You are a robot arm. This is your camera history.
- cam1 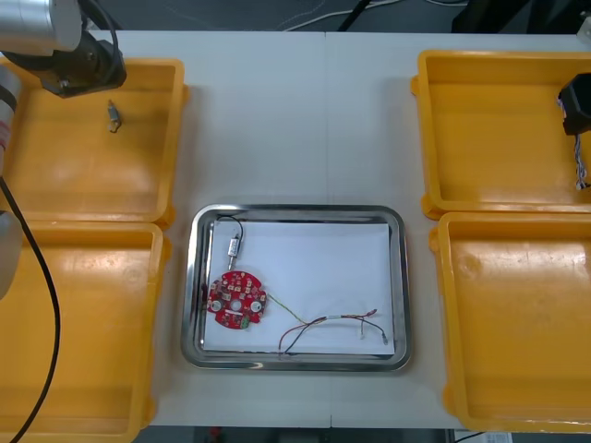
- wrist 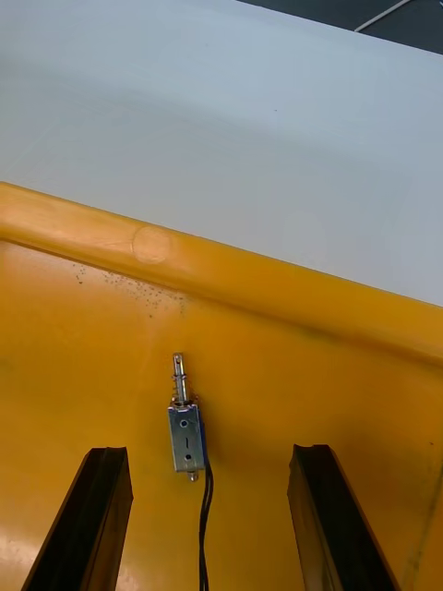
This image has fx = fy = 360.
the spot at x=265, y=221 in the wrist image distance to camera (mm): 181
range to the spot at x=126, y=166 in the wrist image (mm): 183
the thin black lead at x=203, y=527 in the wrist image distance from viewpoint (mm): 176
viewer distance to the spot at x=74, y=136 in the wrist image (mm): 184
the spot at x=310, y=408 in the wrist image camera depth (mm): 177
